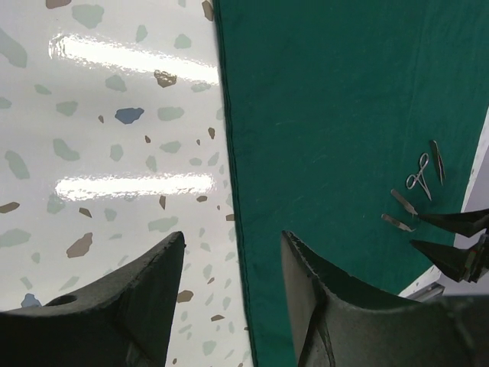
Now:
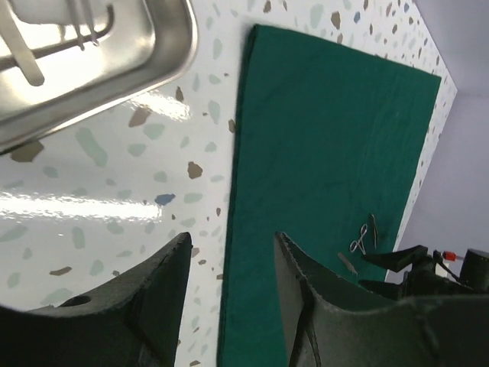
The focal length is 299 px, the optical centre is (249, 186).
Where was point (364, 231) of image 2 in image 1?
[424, 162]
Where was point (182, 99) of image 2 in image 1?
out of view
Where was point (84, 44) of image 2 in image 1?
out of view
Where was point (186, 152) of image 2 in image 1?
[146, 49]
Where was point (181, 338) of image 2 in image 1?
[193, 289]
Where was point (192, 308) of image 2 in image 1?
[200, 255]
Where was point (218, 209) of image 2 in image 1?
[211, 129]
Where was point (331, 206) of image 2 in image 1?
[375, 128]
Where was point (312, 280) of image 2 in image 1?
on the gripper
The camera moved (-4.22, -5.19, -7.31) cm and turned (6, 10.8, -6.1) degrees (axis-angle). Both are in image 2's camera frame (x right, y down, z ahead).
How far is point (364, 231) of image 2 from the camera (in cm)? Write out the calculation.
Match in image 1: (424, 162)
Lens distortion: small
With the camera's turn undone = (424, 162) rotated by (-6, -10.8, 6.1) degrees = (355, 208)
Parallax in y = 208 - 231 = -23 px
Pixels from centre = 208 - 186 = 22 px
Depth = (focal length · move down - pixels from centre · move ahead) / parallax = (299 · (-5.19) - 22 · (-7.31)) / (-23) = (-1551.81 - (-160.82)) / (-23) = -1390.99 / (-23) = 60.5 cm
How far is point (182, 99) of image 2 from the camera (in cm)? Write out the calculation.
Match in image 1: out of view, so can't triangulate
Depth by eye ≈ 25.1 cm
